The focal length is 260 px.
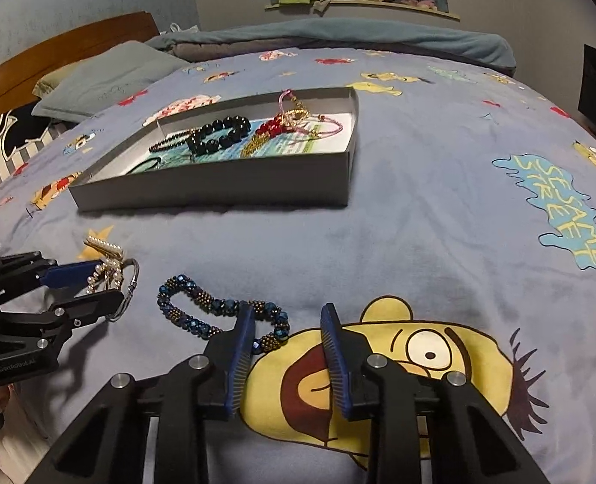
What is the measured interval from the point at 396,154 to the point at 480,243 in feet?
0.36

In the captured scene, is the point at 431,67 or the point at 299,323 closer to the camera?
the point at 299,323

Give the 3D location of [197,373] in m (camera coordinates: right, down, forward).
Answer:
(-0.029, 0.038, 0.065)

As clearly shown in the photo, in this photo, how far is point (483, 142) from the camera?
0.736ft

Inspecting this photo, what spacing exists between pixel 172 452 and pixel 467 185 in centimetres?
22.8

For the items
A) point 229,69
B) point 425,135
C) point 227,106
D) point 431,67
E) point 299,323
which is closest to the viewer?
point 299,323

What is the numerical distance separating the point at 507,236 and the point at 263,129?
0.25 metres

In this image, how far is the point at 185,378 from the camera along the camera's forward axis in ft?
0.20

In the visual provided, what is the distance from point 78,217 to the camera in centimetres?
21.4

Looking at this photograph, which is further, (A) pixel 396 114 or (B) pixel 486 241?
(A) pixel 396 114

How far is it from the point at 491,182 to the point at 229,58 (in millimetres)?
1103

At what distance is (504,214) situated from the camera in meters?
0.15

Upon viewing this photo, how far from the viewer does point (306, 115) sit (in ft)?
0.93

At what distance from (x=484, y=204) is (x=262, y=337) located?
17.5 centimetres

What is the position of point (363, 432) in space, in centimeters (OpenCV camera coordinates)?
(2.8, 7.7, 8.4)

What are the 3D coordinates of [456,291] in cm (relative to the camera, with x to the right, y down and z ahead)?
(7.4, 2.3, 10.5)

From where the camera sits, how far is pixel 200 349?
114 millimetres

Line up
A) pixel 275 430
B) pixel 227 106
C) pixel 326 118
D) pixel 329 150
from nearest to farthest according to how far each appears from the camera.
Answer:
pixel 275 430, pixel 329 150, pixel 326 118, pixel 227 106

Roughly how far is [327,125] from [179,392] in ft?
0.88

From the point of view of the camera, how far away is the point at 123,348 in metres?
0.12

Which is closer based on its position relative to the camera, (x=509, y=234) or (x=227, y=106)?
(x=509, y=234)

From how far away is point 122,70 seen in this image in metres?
0.74

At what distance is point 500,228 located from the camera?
0.459ft
